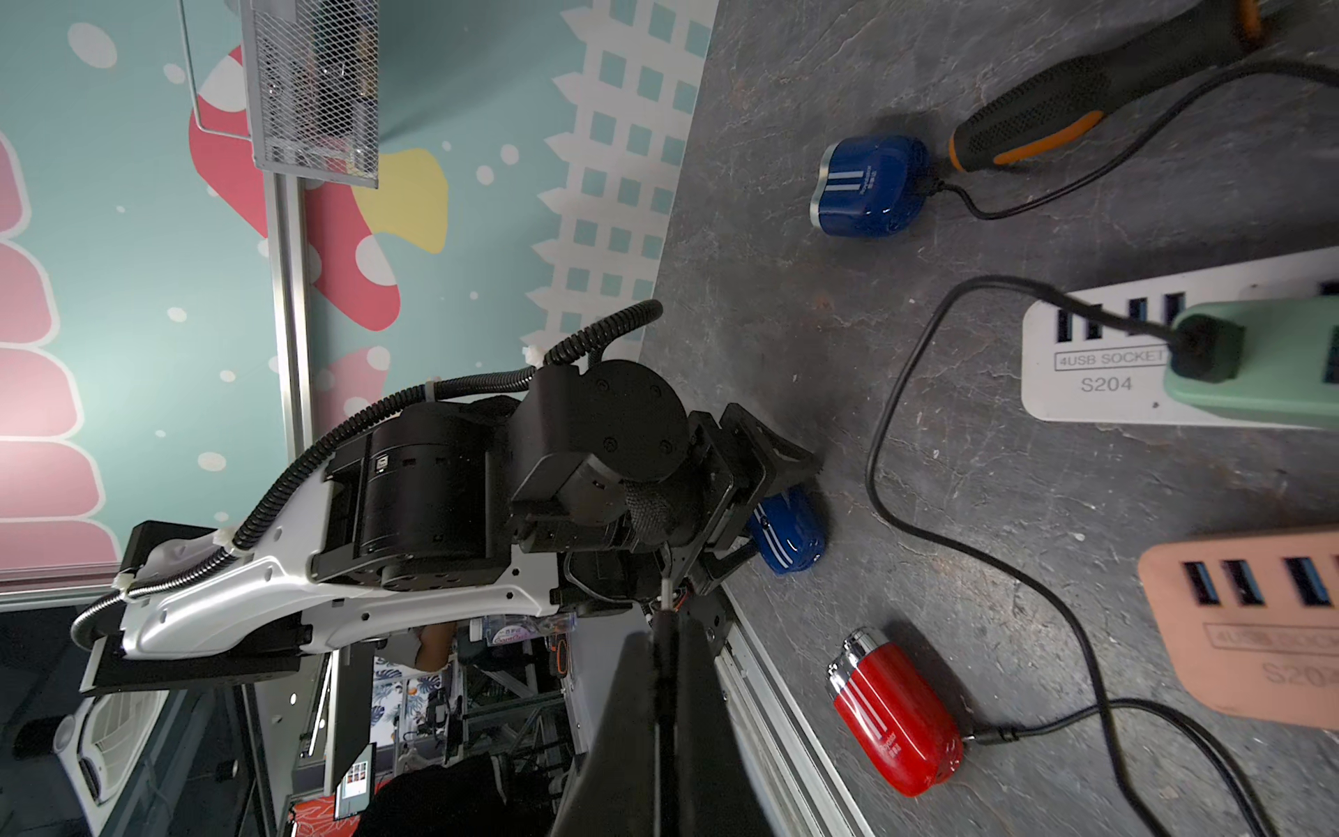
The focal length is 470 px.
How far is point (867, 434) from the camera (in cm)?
30.9
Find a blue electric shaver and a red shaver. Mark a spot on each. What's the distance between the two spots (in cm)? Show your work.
Blue electric shaver: at (791, 532), depth ≈ 32.6 cm
Red shaver: at (899, 718), depth ≈ 24.7 cm
Difference across the image ≈ 8.0 cm
Depth difference = 32.6 - 24.7 = 7.9 cm
Total distance = √(difference across the image² + depth difference²) = √(8.0² + 7.9²) = 11.2 cm
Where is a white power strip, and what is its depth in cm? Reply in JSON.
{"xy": [1087, 363], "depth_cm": 18.2}
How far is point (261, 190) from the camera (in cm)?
50.1
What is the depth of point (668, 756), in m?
0.067
